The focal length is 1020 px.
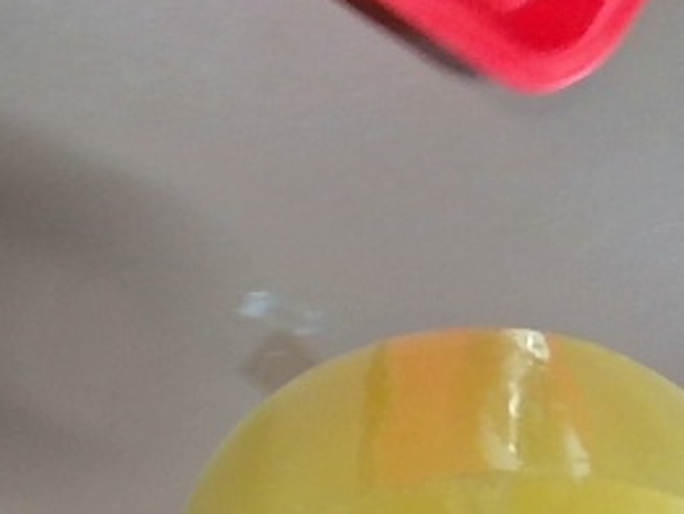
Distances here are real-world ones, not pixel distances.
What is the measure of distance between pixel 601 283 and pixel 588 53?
12.3 centimetres

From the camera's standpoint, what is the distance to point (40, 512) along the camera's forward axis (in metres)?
0.38

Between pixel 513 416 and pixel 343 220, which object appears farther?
pixel 343 220

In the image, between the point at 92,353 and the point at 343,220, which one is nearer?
the point at 92,353

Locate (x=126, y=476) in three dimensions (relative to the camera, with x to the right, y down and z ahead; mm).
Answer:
(-86, 88, 392)

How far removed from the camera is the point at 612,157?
0.45 meters

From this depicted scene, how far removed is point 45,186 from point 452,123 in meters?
0.16

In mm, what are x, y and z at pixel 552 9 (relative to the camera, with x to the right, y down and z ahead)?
(75, -89, 389)

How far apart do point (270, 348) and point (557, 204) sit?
5.40 inches

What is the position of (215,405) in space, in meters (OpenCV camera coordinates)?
(-0.051, 0.060, 0.400)

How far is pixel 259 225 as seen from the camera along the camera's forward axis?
1.251ft

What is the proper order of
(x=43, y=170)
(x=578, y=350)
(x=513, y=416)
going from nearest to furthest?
1. (x=513, y=416)
2. (x=578, y=350)
3. (x=43, y=170)

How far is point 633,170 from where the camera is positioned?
1.488ft

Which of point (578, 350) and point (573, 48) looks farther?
point (573, 48)

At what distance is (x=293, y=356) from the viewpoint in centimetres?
40.8

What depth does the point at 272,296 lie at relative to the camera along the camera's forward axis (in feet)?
1.29

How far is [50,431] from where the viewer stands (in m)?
0.37

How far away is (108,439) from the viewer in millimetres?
383

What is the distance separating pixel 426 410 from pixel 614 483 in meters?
0.03

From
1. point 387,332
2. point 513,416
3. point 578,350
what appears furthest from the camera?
point 387,332

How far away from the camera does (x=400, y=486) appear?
0.12 metres

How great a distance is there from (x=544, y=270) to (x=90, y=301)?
19.9cm

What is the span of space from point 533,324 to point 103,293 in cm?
19.8
